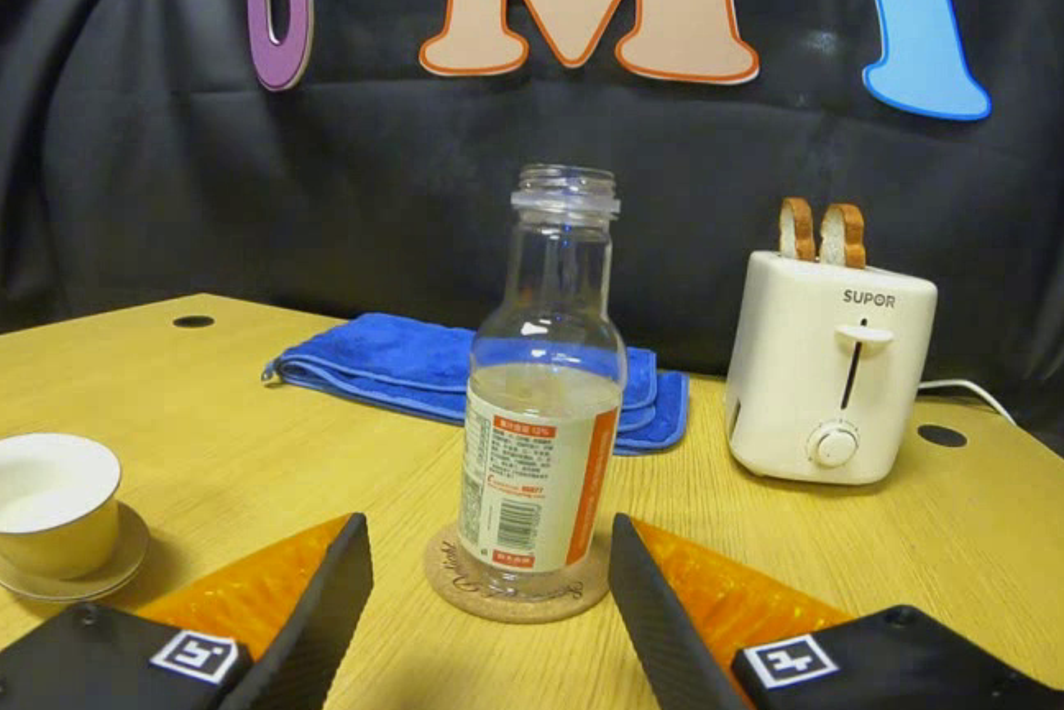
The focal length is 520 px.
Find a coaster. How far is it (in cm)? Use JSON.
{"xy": [454, 577], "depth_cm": 20.3}
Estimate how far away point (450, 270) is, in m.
0.610
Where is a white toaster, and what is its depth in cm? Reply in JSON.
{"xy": [834, 360], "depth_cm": 27.6}
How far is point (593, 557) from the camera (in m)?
0.228
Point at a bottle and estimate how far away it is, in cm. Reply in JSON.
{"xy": [539, 418], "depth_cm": 17.1}
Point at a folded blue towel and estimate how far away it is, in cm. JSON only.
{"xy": [424, 360], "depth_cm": 47.7}
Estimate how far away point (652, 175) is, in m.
0.506
